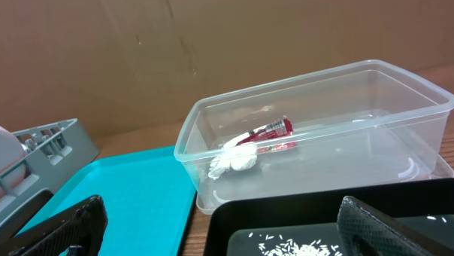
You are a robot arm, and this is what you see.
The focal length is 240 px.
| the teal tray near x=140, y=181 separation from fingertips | 40.6 cm |
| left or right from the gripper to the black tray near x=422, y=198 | Right |
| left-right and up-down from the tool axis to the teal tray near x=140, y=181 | 15.4 cm left, then 22.7 cm down |
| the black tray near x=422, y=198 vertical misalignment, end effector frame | 10.5 cm down |
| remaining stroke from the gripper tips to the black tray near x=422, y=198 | 12.1 cm |
